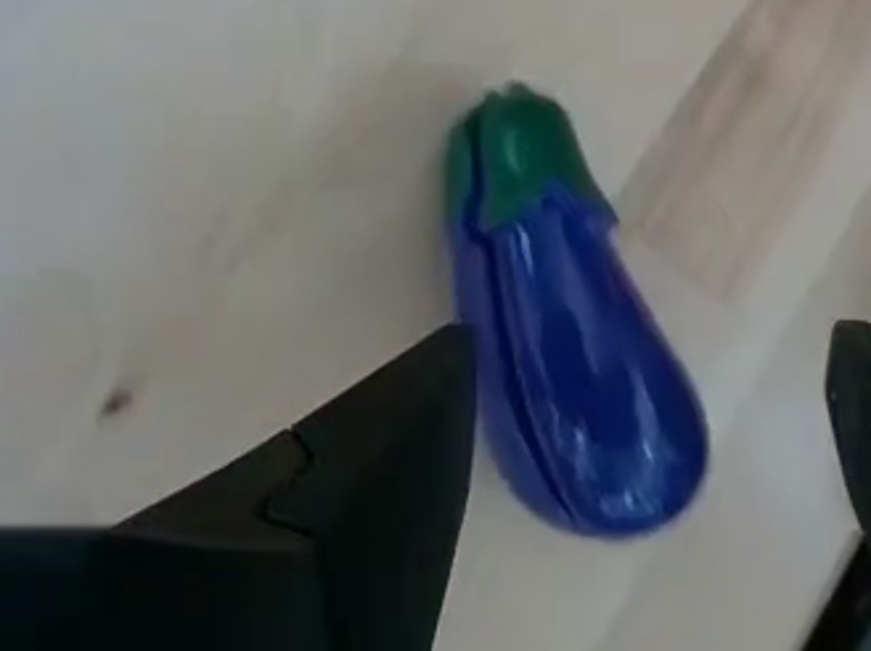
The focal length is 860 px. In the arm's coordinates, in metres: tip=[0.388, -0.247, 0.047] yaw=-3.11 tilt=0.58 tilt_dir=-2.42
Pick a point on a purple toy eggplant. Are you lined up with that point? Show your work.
Purple toy eggplant: at (573, 361)
Where the gripper would land: (569, 342)
Offset right in the image: about 0.001 m
Offset up in the image: about -0.002 m
Image right, in the arm's axes = (cos(yaw), sin(yaw)) = (cos(-3.11), sin(-3.11)) = (-1.000, -0.032)
Image up, in the arm's axes = (-sin(yaw), cos(yaw)) = (0.032, -1.000)
Move = offset right * image right + offset up * image up = 0.001 * (-1.000, -0.032) + (-0.002) * (0.032, -1.000) = (-0.001, 0.002) m
Target = tip + move = (0.388, -0.247) + (-0.001, 0.002) = (0.387, -0.245) m
Distance to move = sqrt((-0.001)^2 + 0.002^2) = 0.002 m
Lined up (within 0.02 m)? 0.002 < 0.02, so yes
